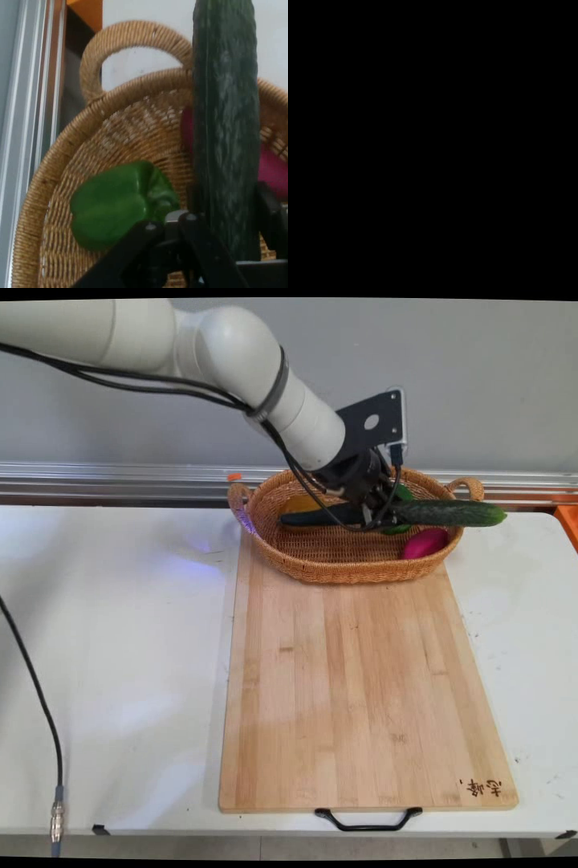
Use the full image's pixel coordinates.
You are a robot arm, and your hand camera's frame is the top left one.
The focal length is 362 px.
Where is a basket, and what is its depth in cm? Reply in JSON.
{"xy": [119, 126], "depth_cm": 33.9}
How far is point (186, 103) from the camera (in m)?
0.320
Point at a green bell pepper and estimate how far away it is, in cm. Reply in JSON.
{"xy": [119, 204], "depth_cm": 27.5}
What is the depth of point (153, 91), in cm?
31.6
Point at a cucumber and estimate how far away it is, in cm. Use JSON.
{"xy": [224, 120], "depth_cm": 16.5}
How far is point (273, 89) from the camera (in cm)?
25.4
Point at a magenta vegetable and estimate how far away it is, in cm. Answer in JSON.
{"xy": [278, 171], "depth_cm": 27.2}
